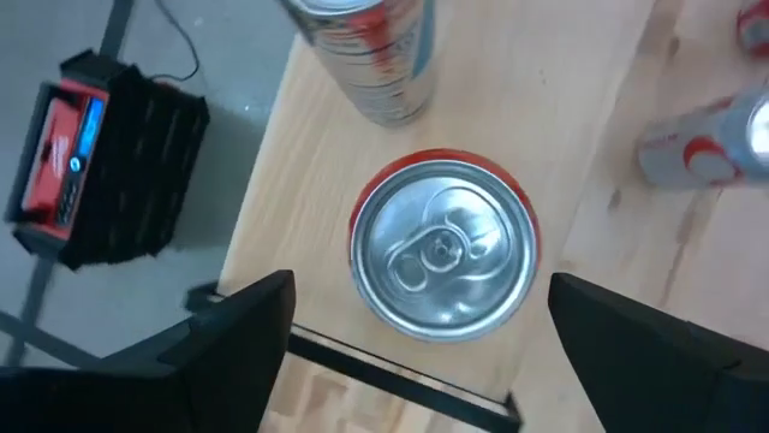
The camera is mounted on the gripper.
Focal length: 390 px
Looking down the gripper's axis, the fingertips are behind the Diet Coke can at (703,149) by 17.2 centimeters.
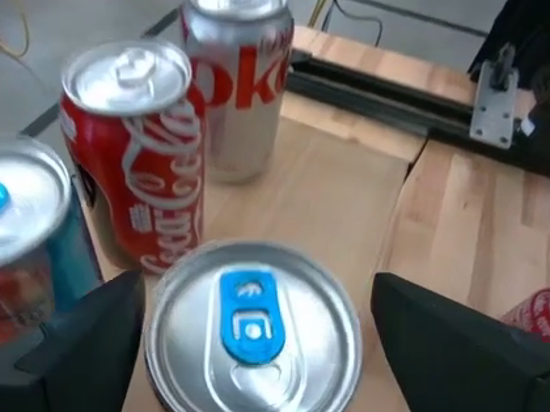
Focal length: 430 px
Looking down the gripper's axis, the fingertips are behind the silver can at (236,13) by 14.2 centimeters.
